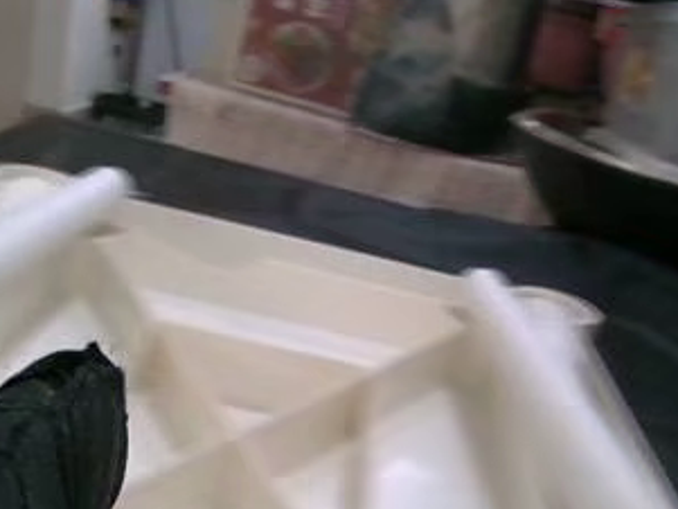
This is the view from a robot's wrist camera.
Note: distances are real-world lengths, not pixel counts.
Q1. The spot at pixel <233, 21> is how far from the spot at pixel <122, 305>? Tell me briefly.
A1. Somewhere around 84.9 cm.

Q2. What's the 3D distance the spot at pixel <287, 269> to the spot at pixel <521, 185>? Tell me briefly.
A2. Just about 70.5 cm.

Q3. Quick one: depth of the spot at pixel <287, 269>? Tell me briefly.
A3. Around 54.7 cm.

